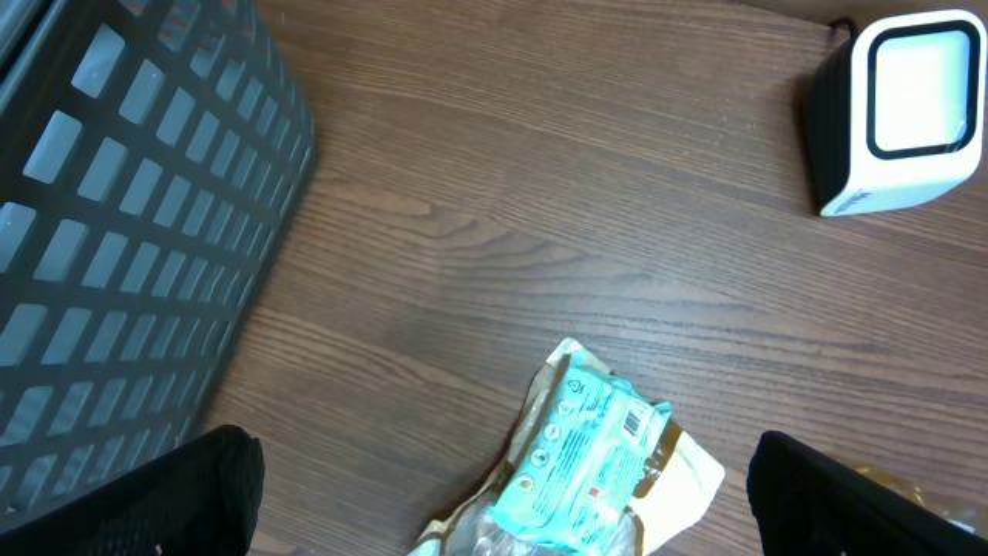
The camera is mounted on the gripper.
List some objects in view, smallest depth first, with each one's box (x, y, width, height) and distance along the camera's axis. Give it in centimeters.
gray plastic basket: [0, 0, 318, 531], 22.7 cm
white black cube device: [804, 11, 181, 205], 33.5 cm
blue plastic packet: [489, 352, 183, 202], 33.7 cm
white brown plastic bag: [409, 338, 315, 218], 35.7 cm
yellow clear plastic wrapper: [409, 338, 315, 218], 35.9 cm

